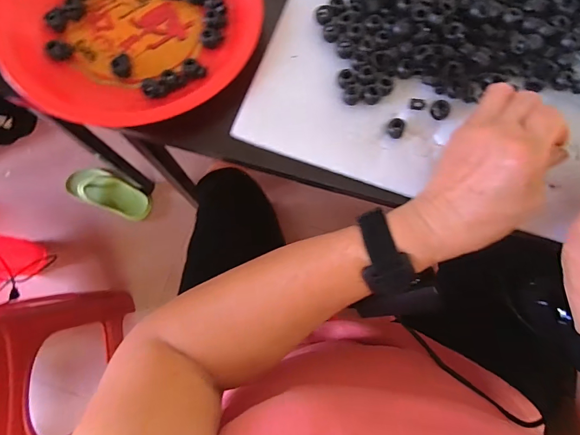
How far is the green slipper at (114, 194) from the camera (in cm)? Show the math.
Edge pixels: (69, 177), (151, 210)
Physical size parallel to the image plane ~ 24.8 cm
Apparent size = sqrt((151 - 69)**2 + (210 - 177)**2) = 88 px
Focal length ~ 370 px
Depth = focal length * physical size / apparent size = 370 * 24.8 / 88 = 104.3 cm
